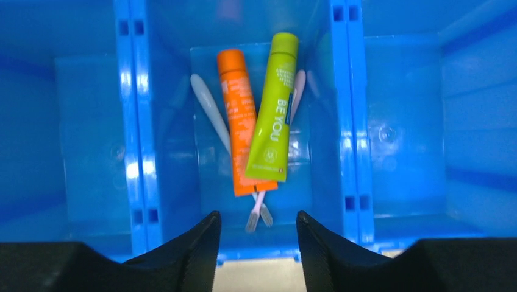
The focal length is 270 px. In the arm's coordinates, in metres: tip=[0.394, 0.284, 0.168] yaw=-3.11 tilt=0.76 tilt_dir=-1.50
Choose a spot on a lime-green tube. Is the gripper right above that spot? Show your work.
Lime-green tube: pixel (266, 167)
Where the gripper would land: (264, 186)
Gap right in the image ≈ 0.003 m
Gap up in the image ≈ 0.021 m
Image right, in the arm's axes = (cos(yaw), sin(yaw)) = (cos(-3.11), sin(-3.11)) = (-1.000, -0.032)
Image up, in the arm's axes = (-sin(yaw), cos(yaw)) = (0.032, -1.000)
Move = gap right · image right + gap up · image up = 0.003 · (-1.000, -0.032) + 0.021 · (0.032, -1.000) = (-0.002, -0.021) m
Target = tip + move = (0.394, 0.284) + (-0.002, -0.021) = (0.392, 0.263) m
Distance to move = √((-0.002)² + (-0.021)²) = 0.021 m
Lined up (within 0.02 m)? 0.021 ≥ 0.02, so no
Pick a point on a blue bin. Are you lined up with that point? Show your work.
Blue bin: pixel (71, 200)
Where the gripper would land: (264, 186)
Gap right in the image ≈ -0.221 m
Gap up in the image ≈ -0.017 m
Image right, in the arm's axes = (cos(yaw), sin(yaw)) = (cos(-3.11), sin(-3.11)) = (-1.000, -0.032)
Image up, in the arm's axes = (-sin(yaw), cos(yaw)) = (0.032, -1.000)
Move = gap right · image right + gap up · image up = -0.221 · (-1.000, -0.032) + (-0.017) · (0.032, -1.000) = (0.220, 0.024) m
Target = tip + move = (0.394, 0.284) + (0.220, 0.024) = (0.614, 0.308) m
Distance to move = √(0.220² + 0.024²) = 0.221 m
Lined up (within 0.02 m)? 0.221 ≥ 0.02, so no
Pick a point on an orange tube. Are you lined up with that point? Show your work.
Orange tube: pixel (239, 104)
Where the gripper would land: (264, 186)
Gap right in the image ≈ -0.024 m
Gap up in the image ≈ 0.084 m
Image right, in the arm's axes = (cos(yaw), sin(yaw)) = (cos(-3.11), sin(-3.11)) = (-1.000, -0.032)
Image up, in the arm's axes = (-sin(yaw), cos(yaw)) = (0.032, -1.000)
Move = gap right · image right + gap up · image up = -0.024 · (-1.000, -0.032) + 0.084 · (0.032, -1.000) = (0.027, -0.083) m
Target = tip + move = (0.394, 0.284) + (0.027, -0.083) = (0.421, 0.201) m
Distance to move = √(0.027² + (-0.083)²) = 0.087 m
Lined up (within 0.02 m)? 0.087 ≥ 0.02, so no
